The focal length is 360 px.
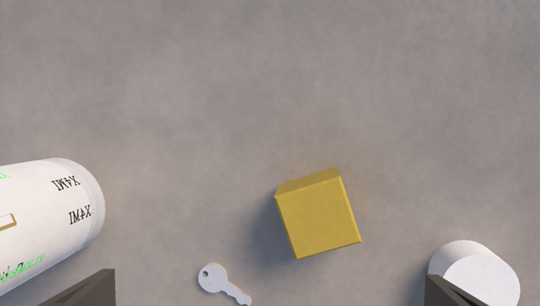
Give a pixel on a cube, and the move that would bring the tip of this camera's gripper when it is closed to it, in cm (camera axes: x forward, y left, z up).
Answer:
(316, 214), offset (8.1, -2.4, 0.9)

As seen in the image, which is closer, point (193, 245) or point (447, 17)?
point (447, 17)

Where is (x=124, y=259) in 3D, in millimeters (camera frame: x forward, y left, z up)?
(239, 97, -71)

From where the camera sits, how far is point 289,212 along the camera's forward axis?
0.185 metres

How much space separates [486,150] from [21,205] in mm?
247

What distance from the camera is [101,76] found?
0.745ft

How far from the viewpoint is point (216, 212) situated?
0.227 meters

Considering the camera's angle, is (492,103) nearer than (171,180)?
Yes

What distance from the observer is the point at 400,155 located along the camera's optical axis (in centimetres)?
21.0

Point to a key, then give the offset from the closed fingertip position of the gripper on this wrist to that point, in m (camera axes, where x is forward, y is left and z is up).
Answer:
(221, 283), offset (0.126, 0.031, -0.043)

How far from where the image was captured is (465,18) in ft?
0.648

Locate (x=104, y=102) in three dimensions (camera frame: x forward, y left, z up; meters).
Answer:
(0.229, 0.105, 0.032)

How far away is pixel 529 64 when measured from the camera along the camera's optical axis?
0.196 m

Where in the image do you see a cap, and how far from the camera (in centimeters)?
(477,272), 19.0 centimeters

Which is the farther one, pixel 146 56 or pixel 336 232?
pixel 146 56

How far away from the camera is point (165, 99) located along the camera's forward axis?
223 mm

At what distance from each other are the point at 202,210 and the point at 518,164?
187 millimetres

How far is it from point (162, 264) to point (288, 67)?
0.150 m

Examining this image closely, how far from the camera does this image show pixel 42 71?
232mm

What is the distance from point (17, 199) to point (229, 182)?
10.9 centimetres
